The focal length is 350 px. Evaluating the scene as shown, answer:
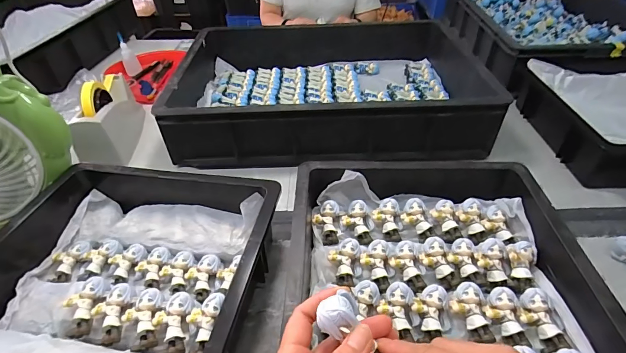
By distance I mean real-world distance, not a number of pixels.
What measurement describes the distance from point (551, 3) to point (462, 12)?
10.46 inches

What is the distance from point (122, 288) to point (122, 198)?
7.14 inches

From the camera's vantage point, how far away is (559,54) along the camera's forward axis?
0.698 m

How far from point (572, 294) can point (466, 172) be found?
0.194 meters

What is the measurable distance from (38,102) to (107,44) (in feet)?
2.149

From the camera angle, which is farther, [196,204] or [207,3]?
[207,3]

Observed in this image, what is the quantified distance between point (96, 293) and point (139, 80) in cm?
60.1

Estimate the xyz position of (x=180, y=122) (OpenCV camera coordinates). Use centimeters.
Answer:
(-21.0, -8.6, 54.9)

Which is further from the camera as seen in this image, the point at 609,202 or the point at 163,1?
the point at 163,1

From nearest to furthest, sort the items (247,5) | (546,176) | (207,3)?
(546,176) → (247,5) → (207,3)

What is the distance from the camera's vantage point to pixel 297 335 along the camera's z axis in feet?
0.794

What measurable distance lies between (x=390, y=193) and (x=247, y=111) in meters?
0.254

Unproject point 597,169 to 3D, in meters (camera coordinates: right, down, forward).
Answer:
(0.437, -0.011, 0.530)

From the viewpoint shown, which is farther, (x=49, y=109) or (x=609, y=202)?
(x=609, y=202)

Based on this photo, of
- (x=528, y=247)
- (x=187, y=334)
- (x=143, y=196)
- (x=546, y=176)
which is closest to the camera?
(x=187, y=334)

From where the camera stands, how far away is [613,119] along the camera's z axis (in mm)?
671

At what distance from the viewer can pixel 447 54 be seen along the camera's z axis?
75.3 cm

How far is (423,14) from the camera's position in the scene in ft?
6.613

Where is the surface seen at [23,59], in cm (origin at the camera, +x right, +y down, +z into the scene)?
(-62.5, -25.2, 74.7)

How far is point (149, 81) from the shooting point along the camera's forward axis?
0.843 metres

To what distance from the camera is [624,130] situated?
64.5cm

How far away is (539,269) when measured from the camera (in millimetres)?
408

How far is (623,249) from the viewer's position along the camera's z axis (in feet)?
1.484
